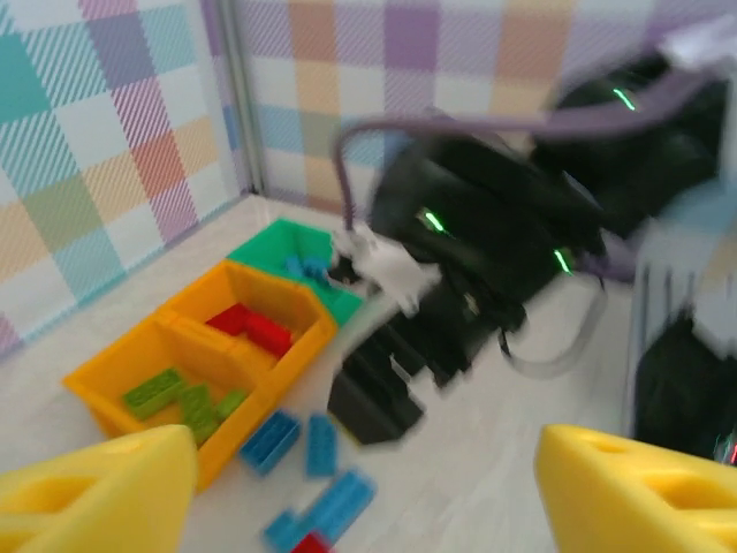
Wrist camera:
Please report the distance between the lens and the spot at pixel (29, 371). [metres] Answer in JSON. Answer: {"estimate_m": 0.563}
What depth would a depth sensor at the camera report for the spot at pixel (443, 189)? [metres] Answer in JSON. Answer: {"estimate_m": 0.216}
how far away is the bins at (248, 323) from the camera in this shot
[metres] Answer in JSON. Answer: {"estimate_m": 0.581}
